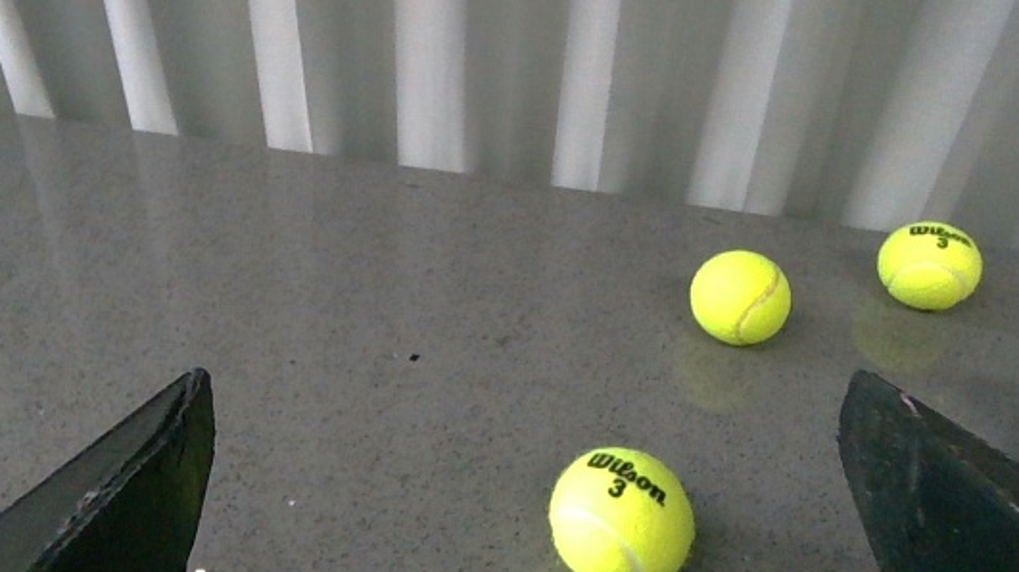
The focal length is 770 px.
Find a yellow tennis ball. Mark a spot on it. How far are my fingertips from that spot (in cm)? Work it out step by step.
Where the fingertips would meet: at (517, 403), depth ≈ 10.2 cm
Yellow tennis ball: at (931, 267), depth ≈ 57.9 cm
Forward = object depth − fingertip depth = 57.9 − 10.2 = 47.7 cm
Right of the fingertips ≈ 35.8 cm
Down from the fingertips ≈ -0.1 cm
Total distance = √(forward² + right² + down²) = √(47.7² + 35.8² + (-0.1)²) = 59.6 cm
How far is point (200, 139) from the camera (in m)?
0.829
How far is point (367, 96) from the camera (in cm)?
75.6
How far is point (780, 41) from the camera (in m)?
0.633
